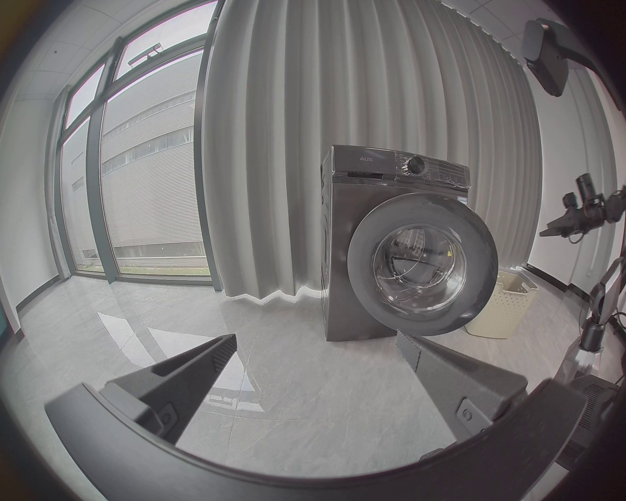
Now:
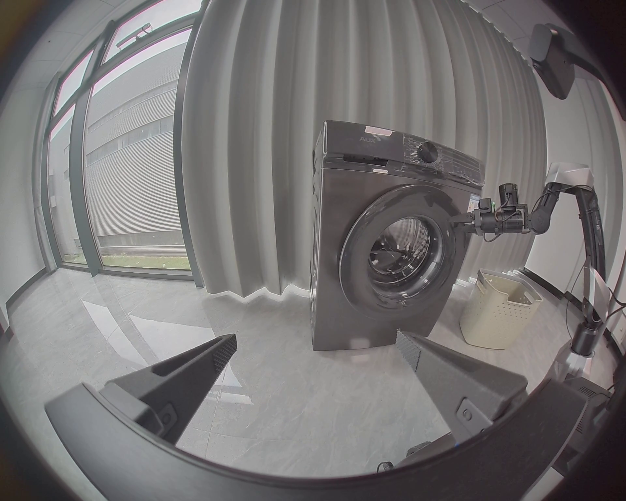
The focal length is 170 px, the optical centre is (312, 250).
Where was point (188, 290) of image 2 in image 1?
[207, 294]
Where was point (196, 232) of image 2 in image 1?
[218, 240]
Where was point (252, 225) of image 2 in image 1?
[268, 233]
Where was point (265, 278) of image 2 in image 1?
[280, 281]
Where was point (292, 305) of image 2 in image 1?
[306, 304]
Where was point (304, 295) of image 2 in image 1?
[316, 296]
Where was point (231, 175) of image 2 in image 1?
[249, 188]
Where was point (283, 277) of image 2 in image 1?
[296, 279]
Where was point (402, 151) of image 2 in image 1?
[394, 165]
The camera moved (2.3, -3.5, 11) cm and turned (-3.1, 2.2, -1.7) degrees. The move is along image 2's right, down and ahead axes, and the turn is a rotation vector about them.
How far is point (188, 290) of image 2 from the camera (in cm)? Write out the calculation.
In image 1: (207, 294)
Lens distortion: too large to triangulate
Depth ≈ 101.5 cm
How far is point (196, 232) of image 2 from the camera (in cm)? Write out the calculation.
In image 1: (218, 240)
Lens distortion: too large to triangulate
Depth ≈ 81.6 cm
